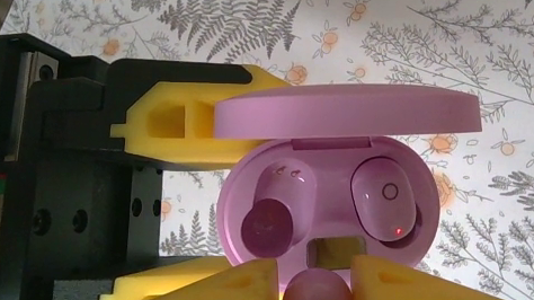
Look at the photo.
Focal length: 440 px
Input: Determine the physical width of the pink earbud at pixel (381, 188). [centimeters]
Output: 1.5 centimetres
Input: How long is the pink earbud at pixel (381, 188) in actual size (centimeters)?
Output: 2.1 centimetres
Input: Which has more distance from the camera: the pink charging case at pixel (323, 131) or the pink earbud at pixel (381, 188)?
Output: the pink earbud
